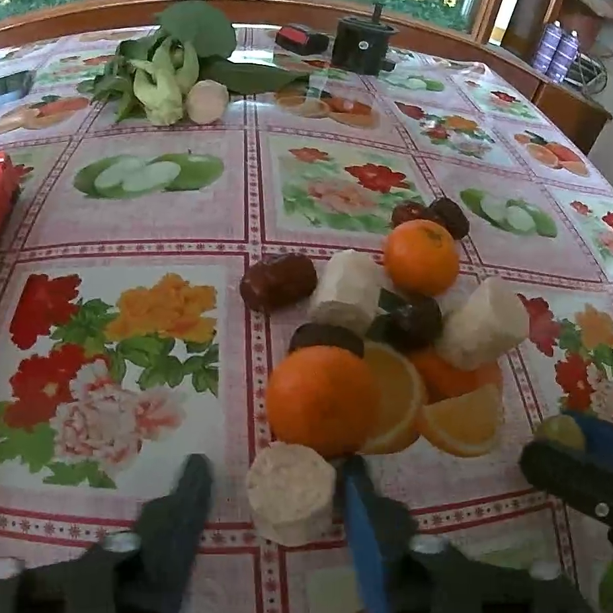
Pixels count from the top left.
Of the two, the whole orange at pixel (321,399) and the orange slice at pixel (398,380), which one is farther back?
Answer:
the orange slice
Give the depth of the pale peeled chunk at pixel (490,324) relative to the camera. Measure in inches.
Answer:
5 inches
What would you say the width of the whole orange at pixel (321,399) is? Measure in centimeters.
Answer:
3 centimeters
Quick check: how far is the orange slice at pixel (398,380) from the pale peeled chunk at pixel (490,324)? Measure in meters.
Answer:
0.04 meters
